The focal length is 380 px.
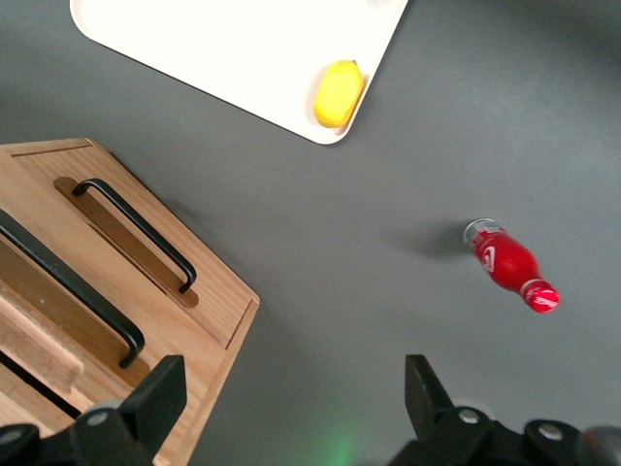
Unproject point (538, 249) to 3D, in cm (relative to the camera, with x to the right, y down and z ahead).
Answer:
(31.9, 2.4, 53.1)

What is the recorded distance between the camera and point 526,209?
0.513 metres

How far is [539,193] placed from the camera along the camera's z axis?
19.88 inches

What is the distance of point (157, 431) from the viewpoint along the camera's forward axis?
0.389ft

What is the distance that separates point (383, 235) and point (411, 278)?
8.1cm

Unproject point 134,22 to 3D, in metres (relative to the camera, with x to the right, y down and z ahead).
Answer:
(-0.230, -0.269, 0.472)

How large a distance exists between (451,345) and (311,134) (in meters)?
0.394

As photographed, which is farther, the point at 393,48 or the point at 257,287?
the point at 257,287

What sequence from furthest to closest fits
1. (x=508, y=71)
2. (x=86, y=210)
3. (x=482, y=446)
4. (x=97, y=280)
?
(x=508, y=71) → (x=86, y=210) → (x=97, y=280) → (x=482, y=446)

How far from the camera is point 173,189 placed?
0.546 meters

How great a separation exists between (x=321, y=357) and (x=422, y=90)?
0.435 m

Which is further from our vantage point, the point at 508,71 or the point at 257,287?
the point at 257,287

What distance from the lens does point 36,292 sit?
0.947 ft

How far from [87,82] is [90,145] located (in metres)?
0.084

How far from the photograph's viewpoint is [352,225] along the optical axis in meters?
0.542

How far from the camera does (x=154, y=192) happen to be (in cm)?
55.0

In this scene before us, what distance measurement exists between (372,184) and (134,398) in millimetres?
446

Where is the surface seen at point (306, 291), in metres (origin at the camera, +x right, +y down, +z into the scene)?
(-0.014, 0.091, 0.585)

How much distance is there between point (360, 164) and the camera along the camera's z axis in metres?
0.512

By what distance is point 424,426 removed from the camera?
0.110 meters

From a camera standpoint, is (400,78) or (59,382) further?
(400,78)

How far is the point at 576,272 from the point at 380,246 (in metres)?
0.286

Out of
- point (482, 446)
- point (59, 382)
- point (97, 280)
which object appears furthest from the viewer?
point (97, 280)
